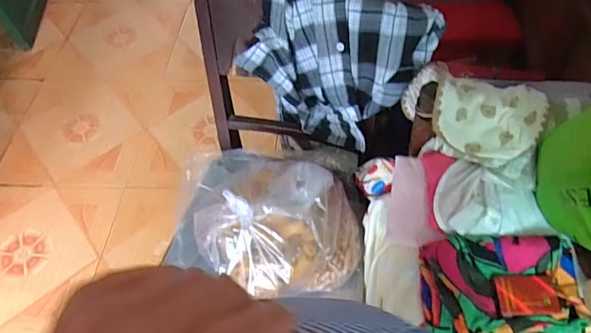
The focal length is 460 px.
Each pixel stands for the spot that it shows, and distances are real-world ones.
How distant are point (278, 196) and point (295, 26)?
0.970 ft

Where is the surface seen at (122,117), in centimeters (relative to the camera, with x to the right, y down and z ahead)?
(-61.7, -17.7, 170.9)

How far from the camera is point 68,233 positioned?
1.496 metres

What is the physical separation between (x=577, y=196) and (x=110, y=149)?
4.786 ft

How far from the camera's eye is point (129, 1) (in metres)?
2.056

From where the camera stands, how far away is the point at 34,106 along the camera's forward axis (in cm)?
174.0

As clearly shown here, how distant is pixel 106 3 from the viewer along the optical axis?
2.048m

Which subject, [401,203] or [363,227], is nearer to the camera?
[401,203]

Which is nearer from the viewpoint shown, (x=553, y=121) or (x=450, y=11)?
(x=553, y=121)

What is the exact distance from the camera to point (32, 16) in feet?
6.492

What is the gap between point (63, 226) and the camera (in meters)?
1.507

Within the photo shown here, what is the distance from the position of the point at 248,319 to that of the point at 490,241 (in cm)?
60.9

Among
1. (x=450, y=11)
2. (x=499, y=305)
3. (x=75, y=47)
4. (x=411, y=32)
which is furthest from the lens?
(x=75, y=47)

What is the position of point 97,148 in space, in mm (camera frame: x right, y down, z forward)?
(-676, -64, 1646)

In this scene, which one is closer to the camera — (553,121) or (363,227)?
(553,121)

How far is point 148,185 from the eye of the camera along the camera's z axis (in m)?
1.572

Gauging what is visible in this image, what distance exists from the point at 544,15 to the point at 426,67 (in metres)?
0.806

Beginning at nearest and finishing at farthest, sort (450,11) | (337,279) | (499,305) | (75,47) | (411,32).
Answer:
1. (499,305)
2. (411,32)
3. (337,279)
4. (450,11)
5. (75,47)

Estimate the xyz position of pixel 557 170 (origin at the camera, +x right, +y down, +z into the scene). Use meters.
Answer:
(0.403, 0.006, 0.687)

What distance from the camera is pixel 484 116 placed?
2.286 feet

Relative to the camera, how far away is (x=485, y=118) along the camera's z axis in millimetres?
696

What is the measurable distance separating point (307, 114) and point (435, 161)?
0.316m

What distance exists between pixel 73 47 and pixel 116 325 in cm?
199.3
